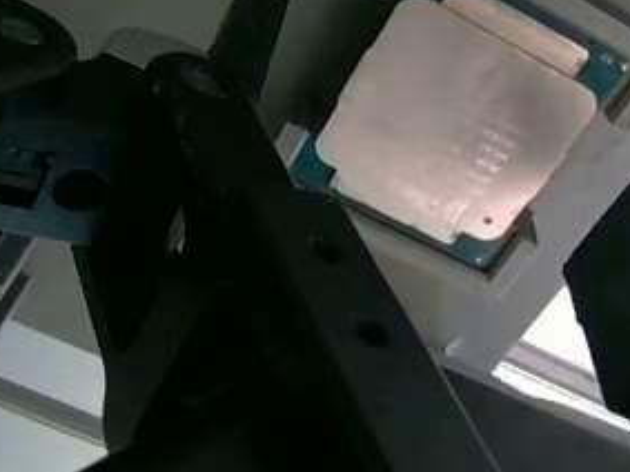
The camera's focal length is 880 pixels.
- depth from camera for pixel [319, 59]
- approximately 174 millimeters
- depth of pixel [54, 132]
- approximately 101 millimeters
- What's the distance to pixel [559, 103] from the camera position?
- approximately 158 millimeters
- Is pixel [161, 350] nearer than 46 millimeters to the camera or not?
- nope
